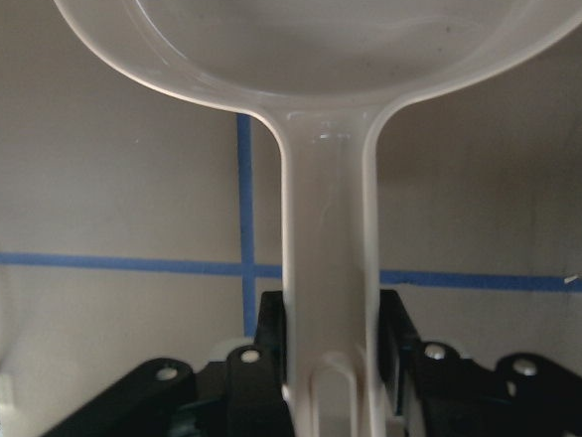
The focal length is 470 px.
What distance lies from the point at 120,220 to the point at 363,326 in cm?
26.6

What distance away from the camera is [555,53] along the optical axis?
0.276 m

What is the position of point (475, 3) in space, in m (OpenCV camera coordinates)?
(0.073, -0.085, 0.182)

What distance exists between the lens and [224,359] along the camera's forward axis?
0.366 feet

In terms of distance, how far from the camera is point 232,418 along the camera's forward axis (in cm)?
8.7

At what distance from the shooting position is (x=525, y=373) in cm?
10.1

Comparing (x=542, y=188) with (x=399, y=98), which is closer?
(x=399, y=98)

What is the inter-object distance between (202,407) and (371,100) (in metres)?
0.107

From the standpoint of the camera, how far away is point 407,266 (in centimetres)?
31.8

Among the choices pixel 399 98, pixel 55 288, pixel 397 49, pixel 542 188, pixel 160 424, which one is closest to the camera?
pixel 160 424

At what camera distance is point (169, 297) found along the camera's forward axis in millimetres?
364

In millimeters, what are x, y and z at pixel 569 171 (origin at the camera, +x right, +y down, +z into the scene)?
(173, -29, 286)

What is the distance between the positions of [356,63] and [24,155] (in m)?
0.297

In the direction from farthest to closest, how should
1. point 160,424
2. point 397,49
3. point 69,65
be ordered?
point 69,65 > point 397,49 > point 160,424

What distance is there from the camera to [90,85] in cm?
34.7

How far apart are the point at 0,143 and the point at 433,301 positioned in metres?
0.355

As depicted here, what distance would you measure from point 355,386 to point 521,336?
0.698 ft

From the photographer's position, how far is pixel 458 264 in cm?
31.1

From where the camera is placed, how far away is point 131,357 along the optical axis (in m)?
0.380

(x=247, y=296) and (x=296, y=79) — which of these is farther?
(x=247, y=296)

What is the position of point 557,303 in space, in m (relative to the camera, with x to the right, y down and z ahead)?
(0.174, 0.055, 0.300)

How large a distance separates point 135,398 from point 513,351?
28.9 centimetres

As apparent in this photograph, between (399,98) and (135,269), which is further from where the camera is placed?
(135,269)
